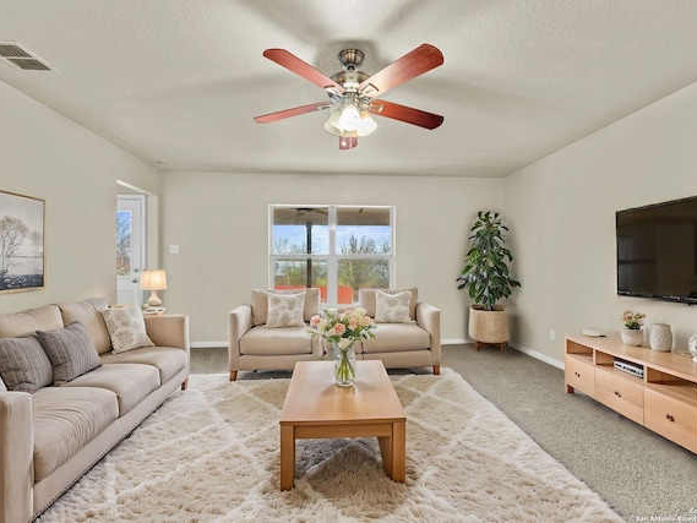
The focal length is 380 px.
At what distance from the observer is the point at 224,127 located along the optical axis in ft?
11.7

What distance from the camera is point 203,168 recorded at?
16.9ft

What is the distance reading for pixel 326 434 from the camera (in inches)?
82.0

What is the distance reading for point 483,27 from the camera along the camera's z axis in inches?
80.3

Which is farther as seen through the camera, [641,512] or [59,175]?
[59,175]

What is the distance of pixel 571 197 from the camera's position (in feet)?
13.5

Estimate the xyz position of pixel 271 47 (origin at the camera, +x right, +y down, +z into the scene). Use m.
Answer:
(-0.45, -1.26, 2.22)

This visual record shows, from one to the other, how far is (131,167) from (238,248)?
165 cm

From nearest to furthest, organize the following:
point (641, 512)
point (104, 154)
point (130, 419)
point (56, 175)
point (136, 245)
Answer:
point (641, 512) → point (130, 419) → point (56, 175) → point (104, 154) → point (136, 245)

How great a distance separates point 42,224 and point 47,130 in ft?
2.58

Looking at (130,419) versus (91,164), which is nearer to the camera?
(130,419)

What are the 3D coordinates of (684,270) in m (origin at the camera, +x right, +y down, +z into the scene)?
(2.45, 0.06, 2.75)

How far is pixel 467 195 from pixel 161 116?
420 centimetres

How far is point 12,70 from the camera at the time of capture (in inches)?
98.5

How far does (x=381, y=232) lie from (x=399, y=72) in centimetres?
385

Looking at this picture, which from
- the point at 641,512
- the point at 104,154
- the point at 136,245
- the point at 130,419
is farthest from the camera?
the point at 136,245

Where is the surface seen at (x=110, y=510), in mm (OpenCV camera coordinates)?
(-1204, 1260, 1912)

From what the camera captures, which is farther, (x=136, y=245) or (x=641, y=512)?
(x=136, y=245)

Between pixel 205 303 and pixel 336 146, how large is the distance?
2920mm

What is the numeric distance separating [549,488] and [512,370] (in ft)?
7.58

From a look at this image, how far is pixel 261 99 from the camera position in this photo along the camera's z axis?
2946mm

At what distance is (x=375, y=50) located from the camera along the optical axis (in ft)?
7.44

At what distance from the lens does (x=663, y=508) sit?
1888mm
